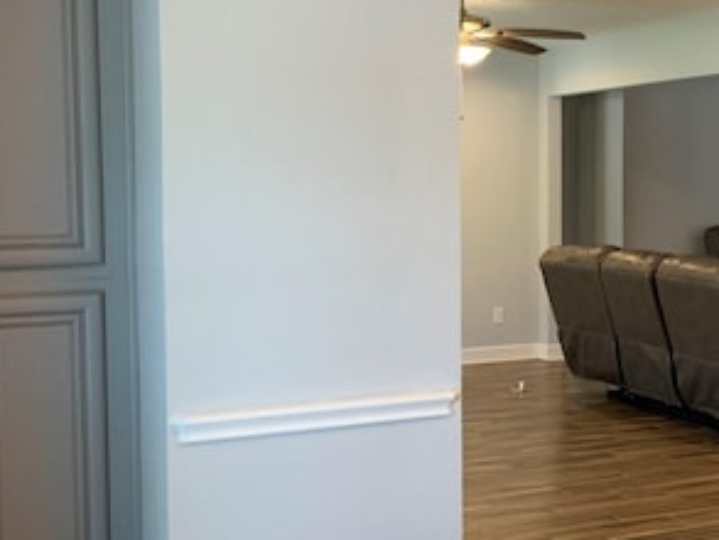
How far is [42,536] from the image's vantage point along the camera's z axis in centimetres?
283

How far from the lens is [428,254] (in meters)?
2.75

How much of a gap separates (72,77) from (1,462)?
890mm

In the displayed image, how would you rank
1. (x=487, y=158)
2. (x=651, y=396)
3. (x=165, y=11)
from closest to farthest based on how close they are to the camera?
(x=165, y=11) < (x=651, y=396) < (x=487, y=158)

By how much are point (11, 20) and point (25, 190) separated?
378 mm

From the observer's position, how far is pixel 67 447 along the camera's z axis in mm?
2831

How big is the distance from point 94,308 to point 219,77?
25.9 inches

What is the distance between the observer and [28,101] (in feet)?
8.99

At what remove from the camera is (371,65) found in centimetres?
267

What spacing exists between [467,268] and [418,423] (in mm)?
5841

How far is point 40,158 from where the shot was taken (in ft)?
9.06

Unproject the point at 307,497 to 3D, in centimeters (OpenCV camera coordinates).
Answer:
(-11, 51, 269)

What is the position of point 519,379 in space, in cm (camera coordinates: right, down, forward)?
(107, 73, 782)

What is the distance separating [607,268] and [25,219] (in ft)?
14.2

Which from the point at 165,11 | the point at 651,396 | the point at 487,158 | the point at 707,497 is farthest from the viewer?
the point at 487,158

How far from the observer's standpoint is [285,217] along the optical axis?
2625 mm

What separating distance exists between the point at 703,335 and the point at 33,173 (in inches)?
158

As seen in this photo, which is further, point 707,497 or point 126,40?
point 707,497

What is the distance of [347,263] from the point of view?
2682 mm

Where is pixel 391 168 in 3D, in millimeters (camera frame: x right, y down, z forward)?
(75, -234, 2704)

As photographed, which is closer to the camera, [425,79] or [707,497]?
[425,79]

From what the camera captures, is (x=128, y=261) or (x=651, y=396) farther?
(x=651, y=396)

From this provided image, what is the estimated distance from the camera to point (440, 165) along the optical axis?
274 centimetres
